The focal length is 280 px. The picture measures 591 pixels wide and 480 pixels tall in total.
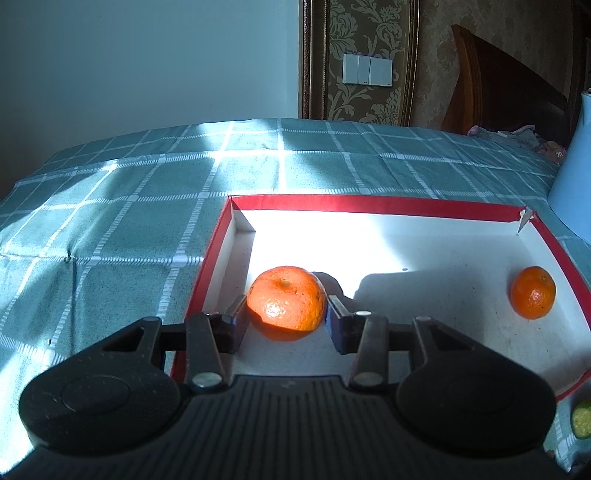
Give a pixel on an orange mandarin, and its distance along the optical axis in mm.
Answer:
[284,298], 130 mm

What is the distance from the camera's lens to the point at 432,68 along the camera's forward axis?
0.776 metres

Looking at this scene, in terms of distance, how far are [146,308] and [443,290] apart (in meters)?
0.220

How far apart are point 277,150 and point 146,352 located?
0.354 m

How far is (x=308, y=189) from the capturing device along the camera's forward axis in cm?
30.1

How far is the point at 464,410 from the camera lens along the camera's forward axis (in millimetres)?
41

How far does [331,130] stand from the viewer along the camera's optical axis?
1.515 feet

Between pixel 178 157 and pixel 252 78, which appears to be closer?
pixel 178 157

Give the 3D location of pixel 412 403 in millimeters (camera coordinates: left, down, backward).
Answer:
(-28, 37, -48)

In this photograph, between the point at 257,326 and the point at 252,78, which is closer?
the point at 257,326

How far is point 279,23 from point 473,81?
0.713 m

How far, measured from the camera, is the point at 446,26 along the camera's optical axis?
0.678 meters

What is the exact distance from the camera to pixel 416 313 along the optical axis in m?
0.169

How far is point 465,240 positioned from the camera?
8.84 inches

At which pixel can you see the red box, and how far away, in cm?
[369, 202], 22.4 cm

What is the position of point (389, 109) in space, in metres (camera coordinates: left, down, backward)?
(-0.326, -0.396, -0.775)

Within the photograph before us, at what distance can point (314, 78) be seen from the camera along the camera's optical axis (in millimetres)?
646

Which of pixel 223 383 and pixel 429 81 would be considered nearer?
pixel 223 383

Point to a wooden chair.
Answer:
[506,84]

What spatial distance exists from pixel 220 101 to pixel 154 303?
0.654 m
